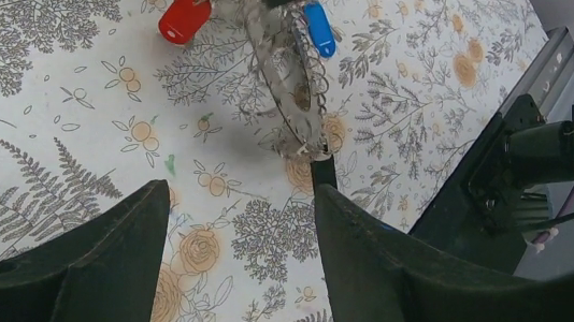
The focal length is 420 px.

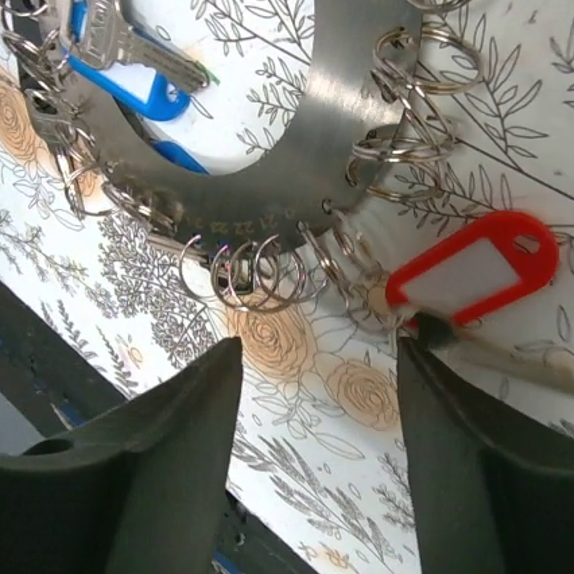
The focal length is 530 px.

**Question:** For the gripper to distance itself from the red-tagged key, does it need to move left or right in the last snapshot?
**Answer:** left

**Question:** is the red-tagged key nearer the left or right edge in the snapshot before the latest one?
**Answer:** left

